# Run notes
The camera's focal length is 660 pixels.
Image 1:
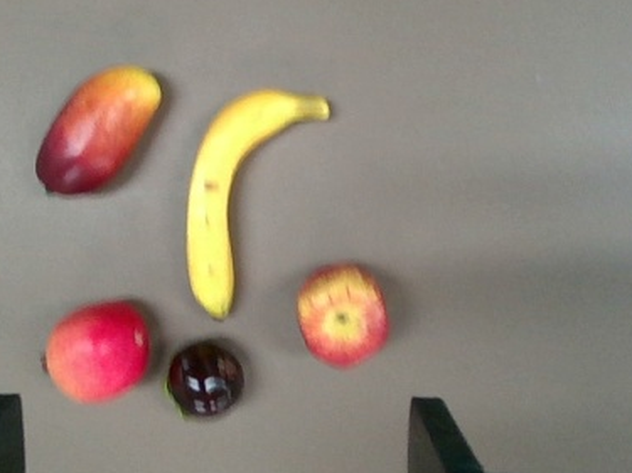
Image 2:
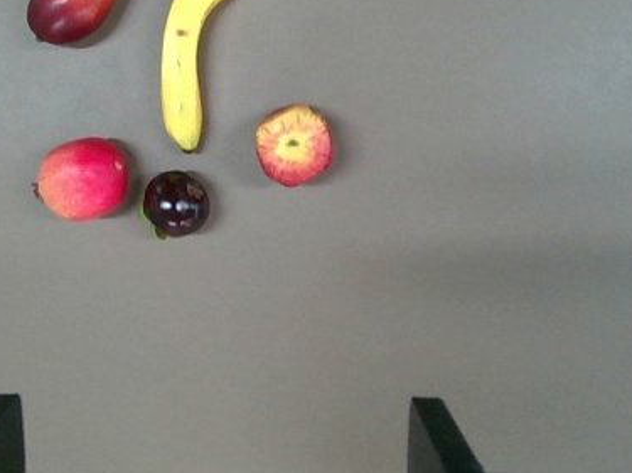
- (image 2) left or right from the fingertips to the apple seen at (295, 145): right
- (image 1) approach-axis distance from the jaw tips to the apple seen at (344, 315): 29.8 centimeters
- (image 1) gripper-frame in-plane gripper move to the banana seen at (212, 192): left 2.3 centimeters, up 2.6 centimeters
